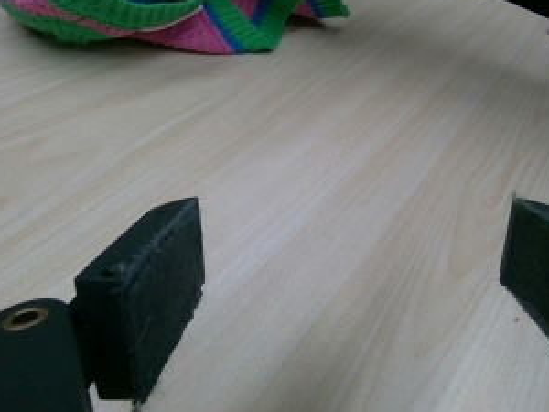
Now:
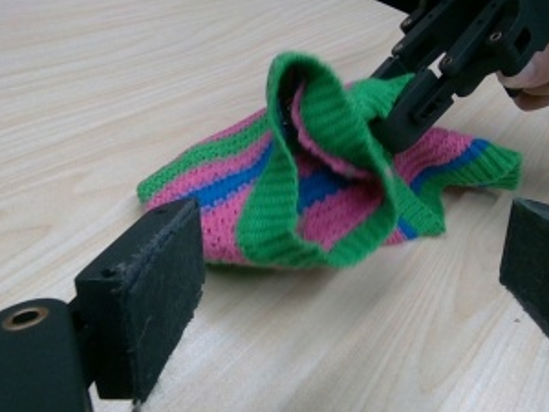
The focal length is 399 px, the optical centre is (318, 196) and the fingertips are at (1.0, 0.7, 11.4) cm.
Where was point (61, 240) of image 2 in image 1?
[19, 214]
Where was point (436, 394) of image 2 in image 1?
[431, 357]
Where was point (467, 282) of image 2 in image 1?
[461, 240]
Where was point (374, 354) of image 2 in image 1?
[365, 319]
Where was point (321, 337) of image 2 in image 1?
[308, 304]
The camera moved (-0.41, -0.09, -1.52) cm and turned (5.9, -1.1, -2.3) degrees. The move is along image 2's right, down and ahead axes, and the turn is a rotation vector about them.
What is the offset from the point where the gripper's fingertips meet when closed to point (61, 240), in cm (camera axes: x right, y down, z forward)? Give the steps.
Same point in image 1: (19, 214)
Lens distortion: small
Corrected for the turn = (19, 214) rotated by (-5.9, 1.1, 2.3) degrees = (27, 243)
Parallax in x = 27 - 61 = -34 px
Pixels from centre = 27 - 318 = -291 px
Depth = (focal length * move right - pixels from centre * move ahead) / parallax = (399 * (-0.41) - (-291) * (-1.52)) / (-34) = (-163.59 - 442.32) / (-34) = -605.91 / (-34) = 17.8 cm
Right of the camera = (x - centre x) * depth / focal length = (61 - 318) * 17.8 / 399 = -11.5 cm
Down from the camera = (y - centre y) * depth / focal length = (240 - 196) * 17.8 / 399 = 2.0 cm
Offset = (right, down, depth) - fingertips = (-11.5, 2.0, 17.8) - (1.0, 0.7, 11.4) = (-12.5, 1.3, 6.4) cm
Between the fingers? no
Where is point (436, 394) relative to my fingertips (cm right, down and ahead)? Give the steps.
Same point in image 1: (431, 357)
Lens distortion: small
Corrected for the turn = (431, 357) rotated by (-5.9, 1.1, 2.3) degrees = (437, 413)
Parallax in y = 413 - 394 = 19 px
Pixels from centre = 413 - 196 = 217 px
Depth = (focal length * move down - pixels from centre * move ahead) / parallax = (399 * (-0.09) - 217 * (-1.52)) / 19 = (-35.91 - (-329.84)) / 19 = 293.93 / 19 = 15.5 cm
Right of the camera = (x - centre x) * depth / focal length = (436 - 318) * 15.5 / 399 = 4.6 cm
Down from the camera = (y - centre y) * depth / focal length = (394 - 196) * 15.5 / 399 = 7.7 cm
Offset = (right, down, depth) - fingertips = (4.6, 7.7, 15.5) - (1.0, 0.7, 11.4) = (3.6, 7.0, 4.1) cm
Between the fingers? no
